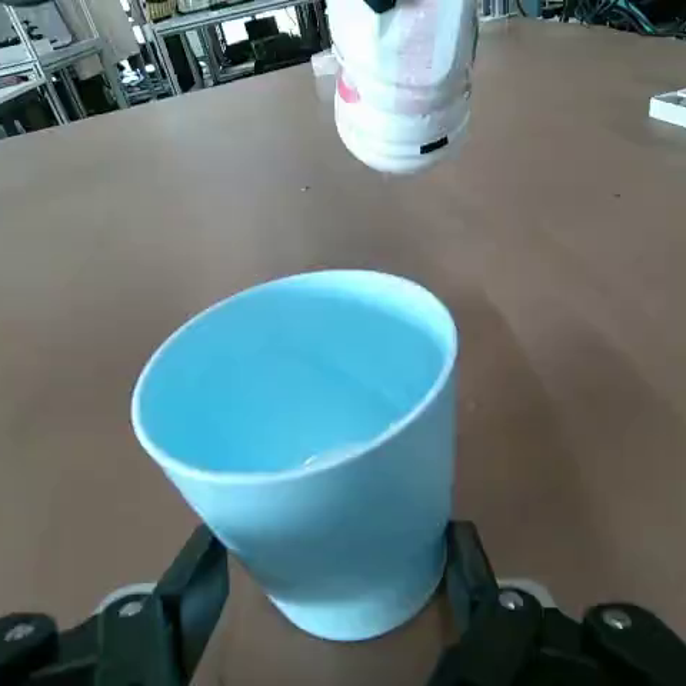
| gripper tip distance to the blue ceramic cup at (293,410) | 4.6cm |
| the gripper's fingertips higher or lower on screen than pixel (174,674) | higher |
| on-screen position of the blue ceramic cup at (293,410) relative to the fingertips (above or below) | above |
